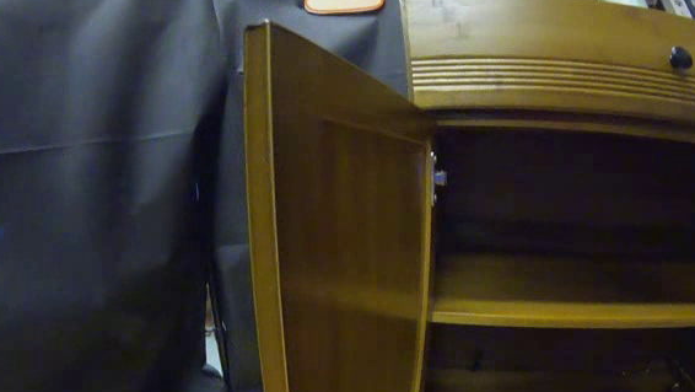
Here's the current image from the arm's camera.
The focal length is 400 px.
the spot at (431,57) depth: 34.3 centimetres
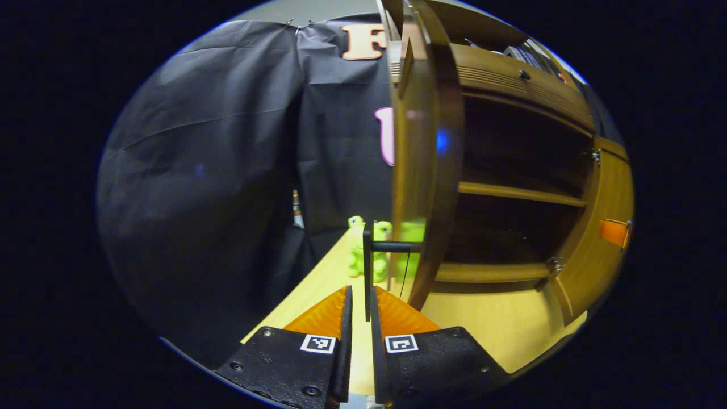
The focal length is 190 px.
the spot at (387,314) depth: 8.4 centimetres
